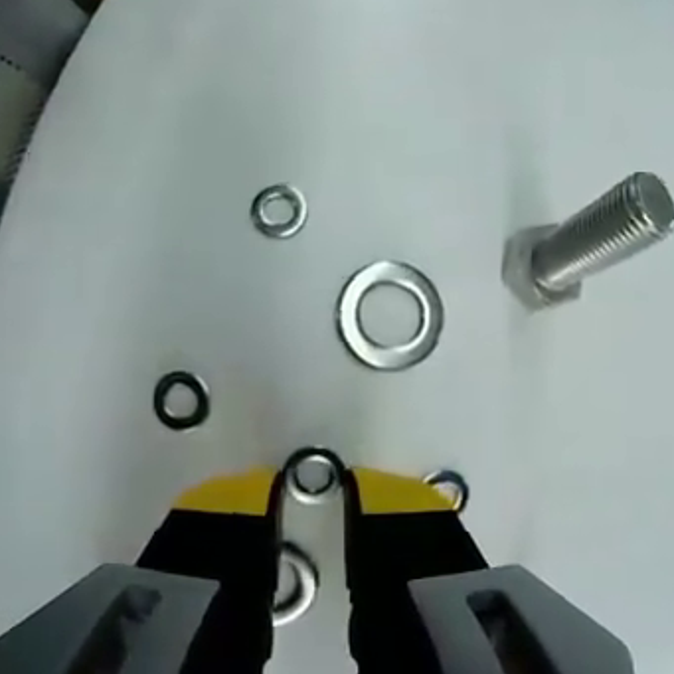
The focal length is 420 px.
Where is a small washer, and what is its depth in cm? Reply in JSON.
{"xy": [273, 228], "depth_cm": 14.3}
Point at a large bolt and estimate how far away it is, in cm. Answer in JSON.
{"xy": [629, 218], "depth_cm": 8.0}
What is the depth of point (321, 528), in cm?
12.0
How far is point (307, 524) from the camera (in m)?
0.120
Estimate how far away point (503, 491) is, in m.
0.122
